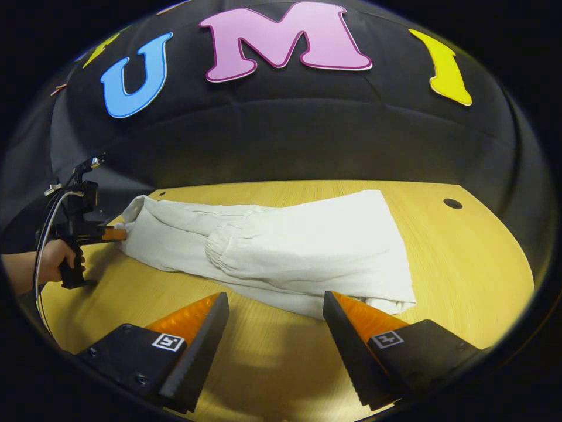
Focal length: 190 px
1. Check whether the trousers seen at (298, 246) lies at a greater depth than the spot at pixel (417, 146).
No
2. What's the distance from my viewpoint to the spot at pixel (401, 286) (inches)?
Approx. 6.3 inches
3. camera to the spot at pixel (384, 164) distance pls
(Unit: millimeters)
Approx. 421 millimeters
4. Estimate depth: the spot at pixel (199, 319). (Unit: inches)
Approx. 3.7 inches
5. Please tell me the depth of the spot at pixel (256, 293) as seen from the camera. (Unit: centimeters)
Approx. 20.5 centimeters
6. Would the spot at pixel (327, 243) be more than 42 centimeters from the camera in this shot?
No
